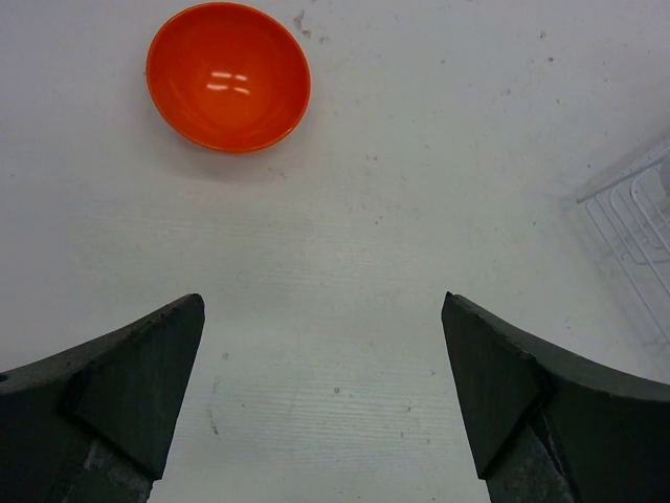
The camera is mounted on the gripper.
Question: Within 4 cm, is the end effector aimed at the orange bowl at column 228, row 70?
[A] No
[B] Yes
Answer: [A]

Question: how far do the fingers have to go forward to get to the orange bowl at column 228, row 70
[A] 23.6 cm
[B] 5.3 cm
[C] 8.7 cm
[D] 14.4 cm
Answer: [A]

